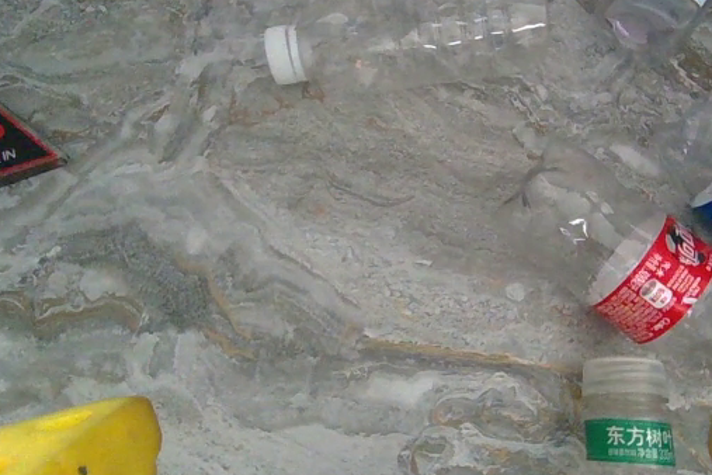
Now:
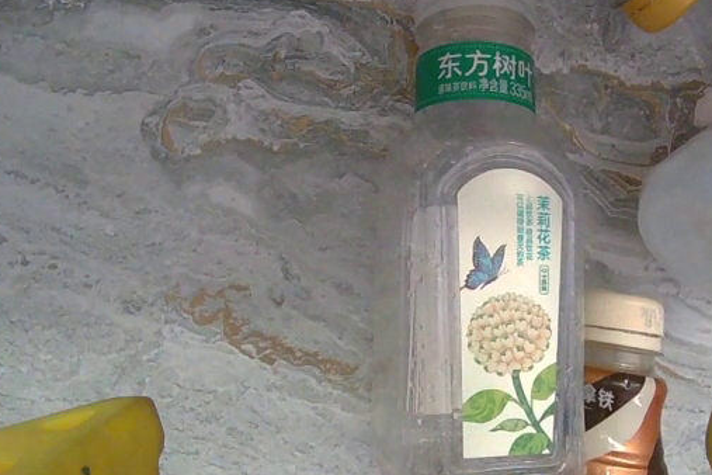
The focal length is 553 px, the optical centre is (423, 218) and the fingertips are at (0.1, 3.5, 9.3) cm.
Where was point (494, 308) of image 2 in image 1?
out of view
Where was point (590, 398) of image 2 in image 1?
out of view
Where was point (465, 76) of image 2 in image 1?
[627, 445]
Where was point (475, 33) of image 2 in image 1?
[631, 410]
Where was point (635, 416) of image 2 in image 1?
out of view
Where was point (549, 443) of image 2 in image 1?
out of view
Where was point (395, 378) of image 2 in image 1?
out of view
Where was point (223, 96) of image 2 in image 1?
[451, 435]
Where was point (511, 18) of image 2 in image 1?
[655, 399]
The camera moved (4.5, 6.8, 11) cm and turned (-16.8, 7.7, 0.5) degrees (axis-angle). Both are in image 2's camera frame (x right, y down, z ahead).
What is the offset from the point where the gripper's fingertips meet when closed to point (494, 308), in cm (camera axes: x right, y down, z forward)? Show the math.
Same point in image 1: out of view, so can't triangulate
Estimated depth ~ 14.7 cm
Right of the camera = (x - centre x) * depth / focal length = (494 - 423) * 14.7 / 553 = 1.9 cm
Down from the camera = (y - centre y) * depth / focal length = (308 - 218) * 14.7 / 553 = 2.4 cm
Offset = (right, down, depth) - fingertips = (1.9, 2.4, 14.7) - (0.1, 3.5, 9.3) = (1.8, -1.1, 5.4) cm
Would the fingertips close on that exact spot? no
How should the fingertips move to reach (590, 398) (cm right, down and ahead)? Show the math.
Same point in image 1: out of view, so can't triangulate
Estimated depth ~ 18.9 cm
Right of the camera = (x - centre x) * depth / focal length = (590 - 423) * 18.9 / 553 = 5.7 cm
Down from the camera = (y - centre y) * depth / focal length = (398 - 218) * 18.9 / 553 = 6.2 cm
Offset = (right, down, depth) - fingertips = (5.7, 6.2, 18.9) - (0.1, 3.5, 9.3) = (5.6, 2.7, 9.6) cm
Would the fingertips close on that exact spot? no
